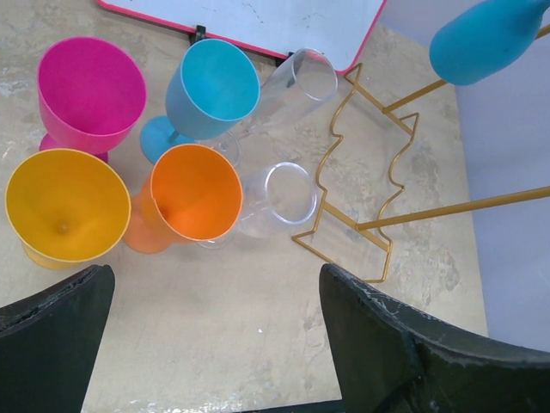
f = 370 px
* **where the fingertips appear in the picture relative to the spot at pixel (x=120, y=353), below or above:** Above
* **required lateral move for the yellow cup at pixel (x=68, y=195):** Left
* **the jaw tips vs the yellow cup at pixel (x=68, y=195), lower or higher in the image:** Lower
